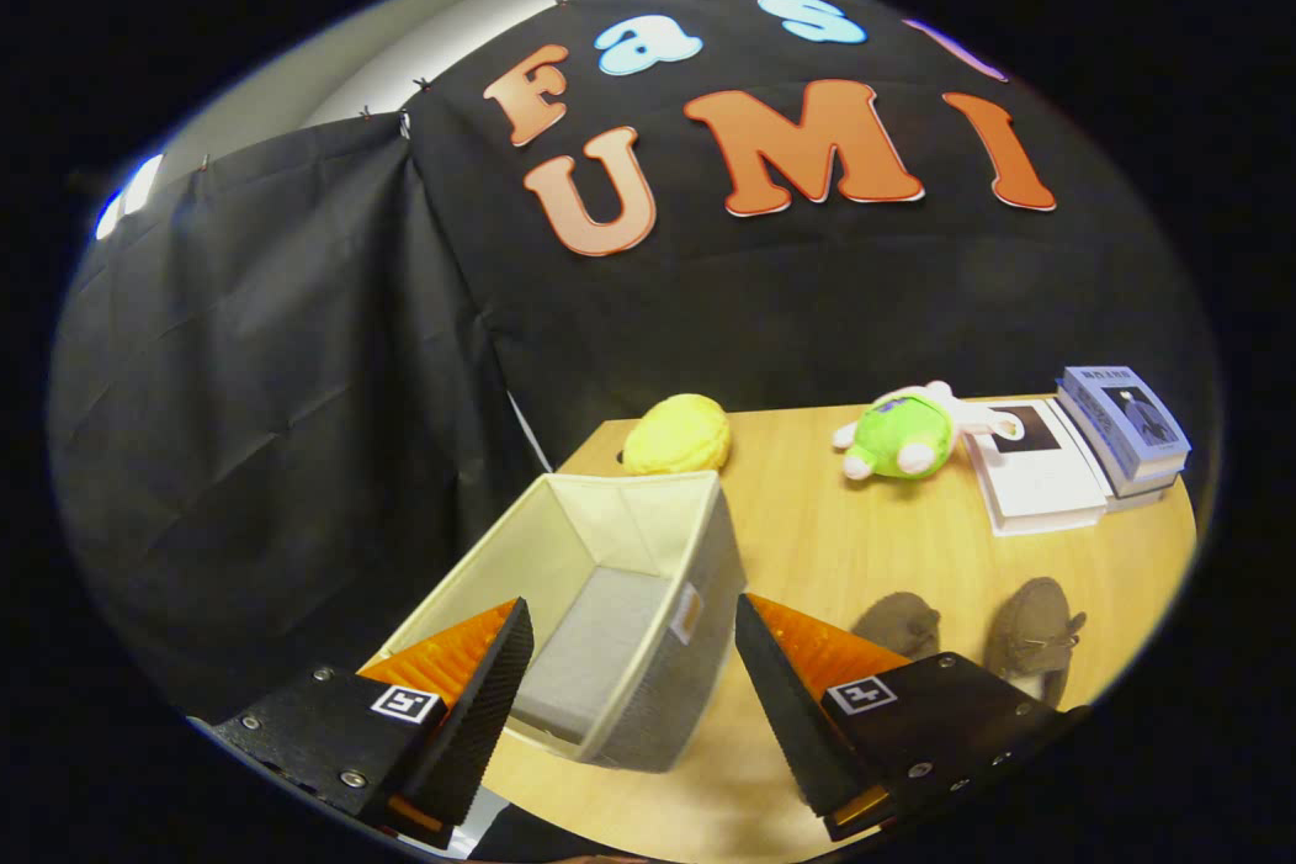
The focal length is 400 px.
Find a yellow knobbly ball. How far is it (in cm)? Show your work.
Pixel: (678, 440)
Opposite edges: (627, 438), (728, 429)
Size in the image = sqrt((728 - 627)^2 + (438 - 429)^2) = 101 px
True size: about 14.6 cm
Depth = focal length * true size / size in the image = 400 * 14.6 / 101 = 57.8 cm
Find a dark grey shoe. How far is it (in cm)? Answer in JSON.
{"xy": [897, 625], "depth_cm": 26.8}
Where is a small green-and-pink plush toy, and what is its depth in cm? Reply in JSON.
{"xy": [897, 443], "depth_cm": 38.3}
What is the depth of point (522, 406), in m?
1.045
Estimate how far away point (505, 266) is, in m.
0.885
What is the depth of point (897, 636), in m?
0.257
